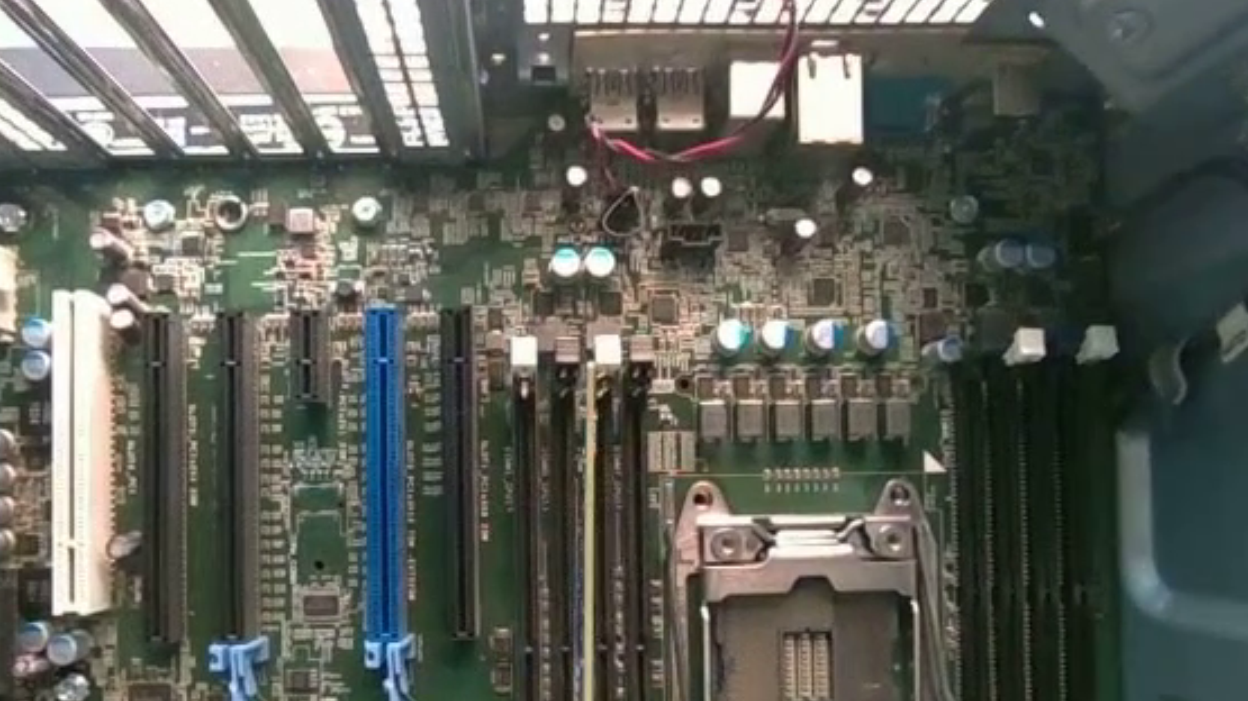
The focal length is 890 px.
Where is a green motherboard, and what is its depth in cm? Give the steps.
Pixel: (615, 338)
Opposite edges: (108, 582), (1112, 547)
Size in pixels = √((1112 − 108)² + (582 − 547)²) = 1005 px
True size ≈ 28.4 cm
Depth = focal length × true size ÷ size in pixels = 890 × 28.4 ÷ 1005 = 25.2 cm
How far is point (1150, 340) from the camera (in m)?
0.238
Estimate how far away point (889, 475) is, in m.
0.251
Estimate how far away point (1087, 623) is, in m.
0.247
